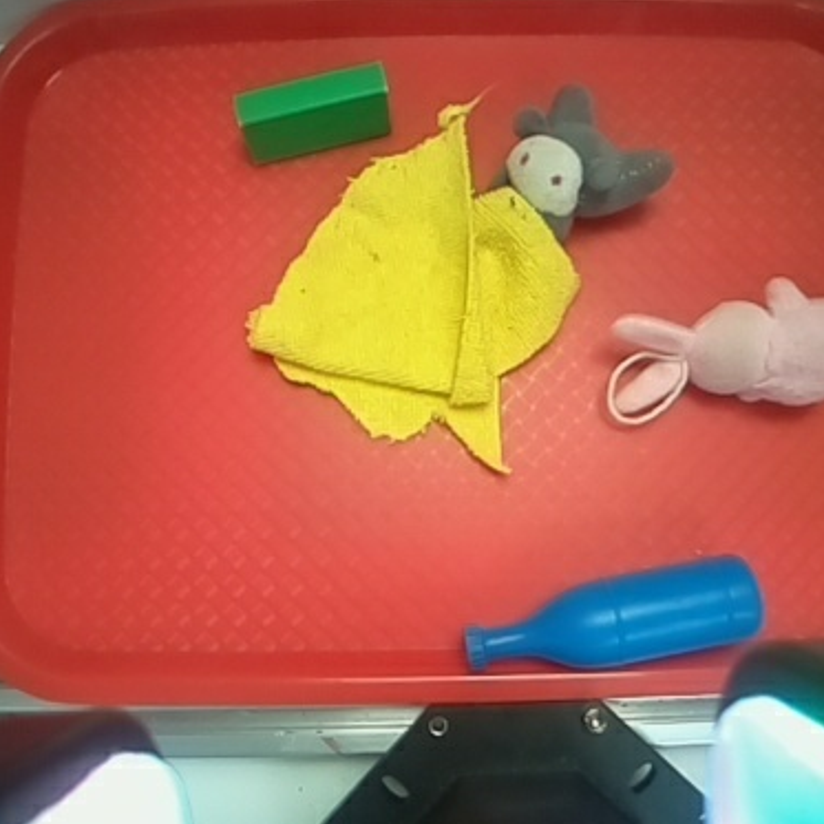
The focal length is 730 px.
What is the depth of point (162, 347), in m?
0.295
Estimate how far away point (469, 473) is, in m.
0.293
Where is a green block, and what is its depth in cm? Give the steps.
Position in the image: (339, 109)
Edges: (241, 129), (388, 97)
Span in the image = sqrt((388 - 241)^2 + (129 - 97)^2) = 150 px
Real span: about 6.0 cm
Distance = focal length * real span / span in the image = 730 * 6.0 / 150 = 29.2 cm
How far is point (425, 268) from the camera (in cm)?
28.8
